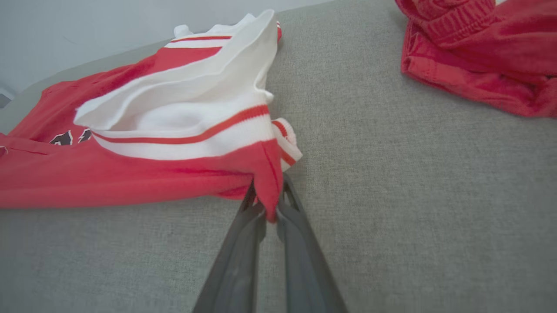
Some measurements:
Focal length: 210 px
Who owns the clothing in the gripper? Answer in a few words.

Can't tell from the photo.

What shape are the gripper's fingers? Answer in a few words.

Long and narrow, tapering toward the tips.

is the camera less than 20cm away from the spot at <182, 108>
Answer yes or no.

yes

Depth comparison between point <98, 19> and point <176, 62>: which is farther?

point <98, 19>

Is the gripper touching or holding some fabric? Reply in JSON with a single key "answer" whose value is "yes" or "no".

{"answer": "yes"}

